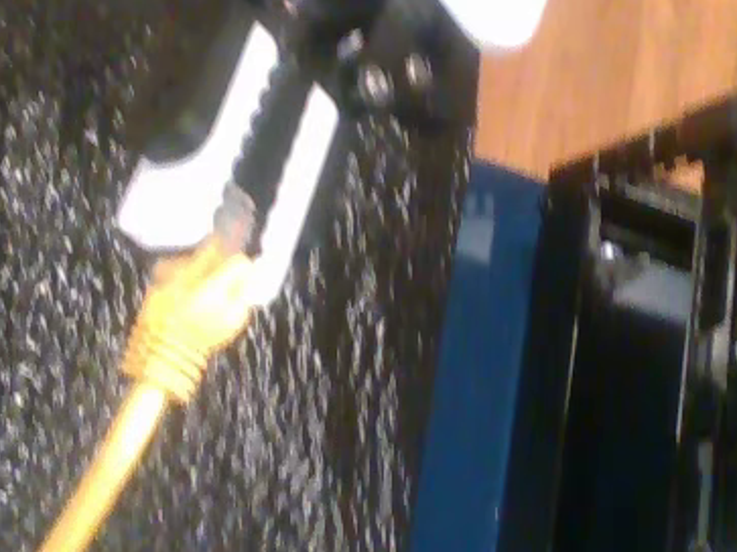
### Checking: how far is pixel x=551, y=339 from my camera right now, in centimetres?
66.9 cm from the camera.

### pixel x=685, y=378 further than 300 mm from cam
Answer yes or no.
yes

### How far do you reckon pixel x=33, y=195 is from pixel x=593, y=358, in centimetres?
Roughly 30.2 cm.

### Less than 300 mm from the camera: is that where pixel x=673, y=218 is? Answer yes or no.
no

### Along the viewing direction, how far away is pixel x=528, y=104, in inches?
Estimated at 61.6 in.

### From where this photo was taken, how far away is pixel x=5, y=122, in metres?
Maybe 0.514 m.

